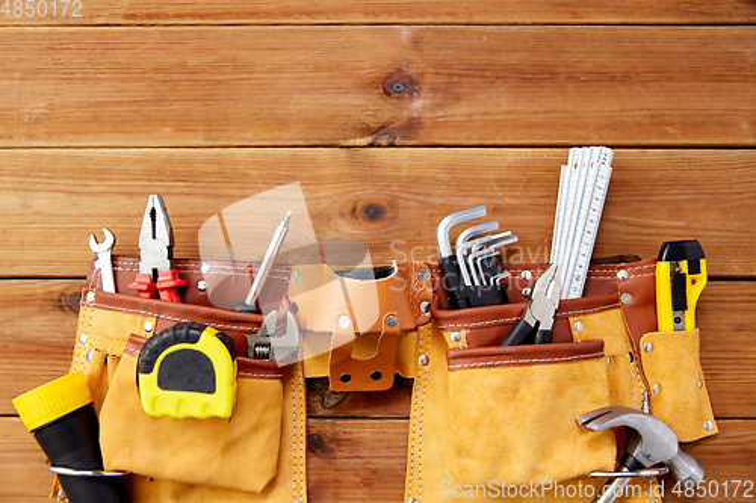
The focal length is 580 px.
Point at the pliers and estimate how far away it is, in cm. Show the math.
Position in the image: (156, 256)
Edge pixels: (153, 194), (161, 298)
Size in the image = √((161 − 153)² + (298 − 194)²) = 104 px
Physical size ≈ 9.4 cm
Distance from the camera = focal length × physical size / size in the image = 580 × 9.4 / 104 = 52.4 cm
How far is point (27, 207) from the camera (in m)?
0.59
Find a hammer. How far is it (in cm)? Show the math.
Position in the image: (641, 447)
Edge pixels: (578, 416), (702, 479)
Size in the image = √((702 − 578)² + (479 − 416)²) = 139 px
Physical size ≈ 12.3 cm
Distance from the camera = focal length × physical size / size in the image = 580 × 12.3 / 139 = 51.3 cm
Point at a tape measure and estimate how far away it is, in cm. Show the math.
Position in the image: (188, 373)
Edge pixels: (136, 378), (235, 369)
Size in the image = √((235 − 136)² + (378 − 369)²) = 99 px
Physical size ≈ 8.1 cm
Distance from the camera = focal length × physical size / size in the image = 580 × 8.1 / 99 = 47.5 cm
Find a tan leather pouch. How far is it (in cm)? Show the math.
Position in the image: (197, 434)
Edge pixels: (100, 428), (280, 434)
Size in the image = √((280 − 100)² + (434 − 428)²) = 180 px
Physical size ≈ 15.7 cm
Distance from the camera = focal length × physical size / size in the image = 580 × 15.7 / 180 = 50.6 cm
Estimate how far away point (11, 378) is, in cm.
57.8
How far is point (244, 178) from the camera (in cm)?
58.7
